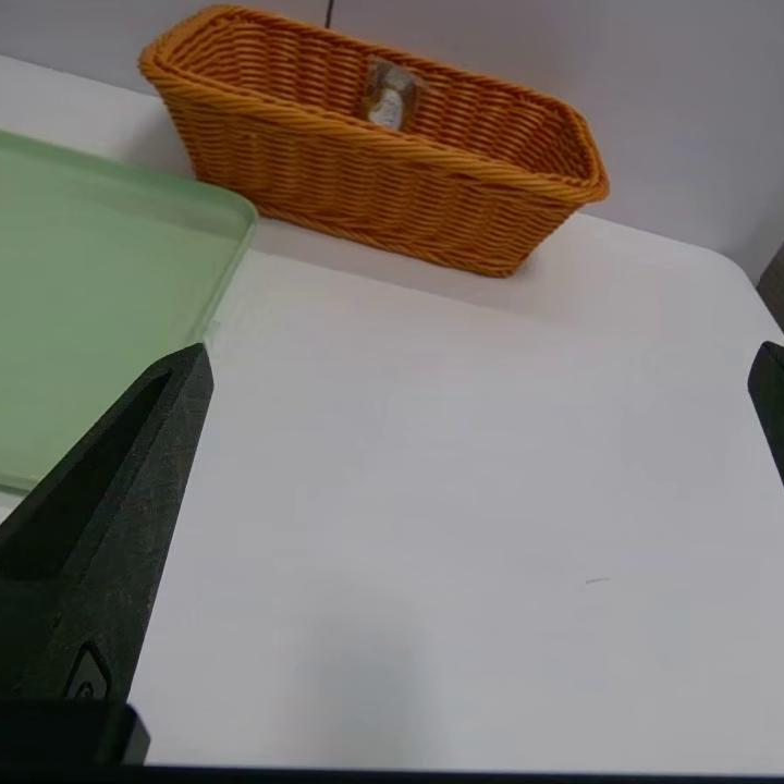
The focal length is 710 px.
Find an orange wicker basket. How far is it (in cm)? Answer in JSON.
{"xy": [452, 192], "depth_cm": 43.6}
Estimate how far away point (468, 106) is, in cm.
56.3
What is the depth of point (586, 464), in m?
0.366
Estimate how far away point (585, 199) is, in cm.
42.3
